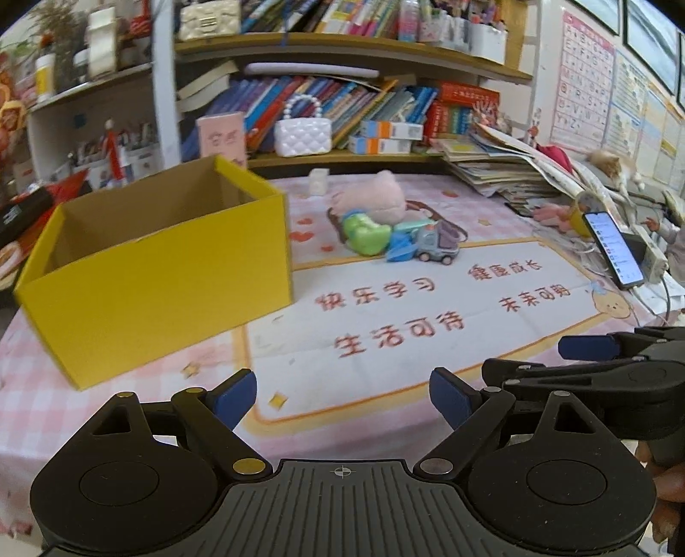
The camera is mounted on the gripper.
### From where this photo was taken, how far away is the spot at column 126, row 178 (centimeters)?
59.1

### Is the spot at column 412, row 196 in excess of 100cm from the lens? True or false?
false

### depth check: the spot at column 560, row 276 vs the spot at column 263, row 439, which is farther
spot at column 560, row 276

